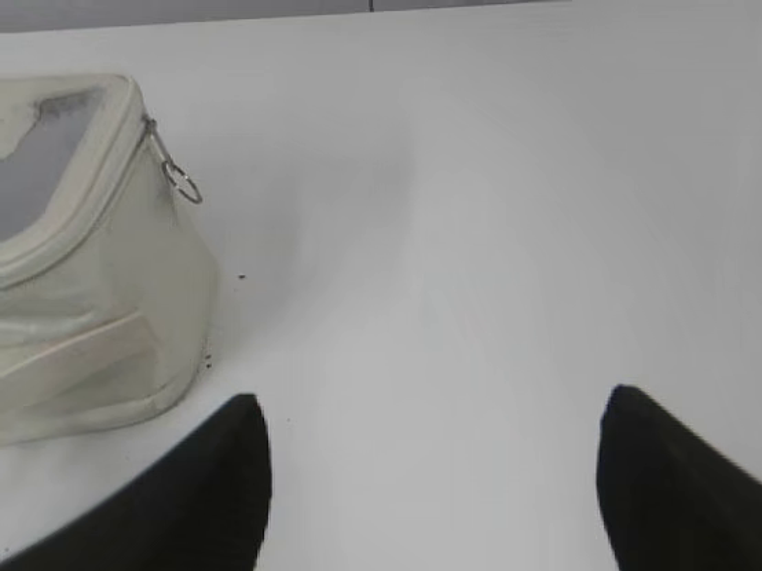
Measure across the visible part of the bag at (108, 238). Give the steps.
Real size: about 19.2 cm
Edges: (108, 74), (108, 429)
Size in pixels = 429 - 74 = 355 px
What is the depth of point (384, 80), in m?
0.558
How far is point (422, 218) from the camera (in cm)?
46.6
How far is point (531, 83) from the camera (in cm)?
54.3
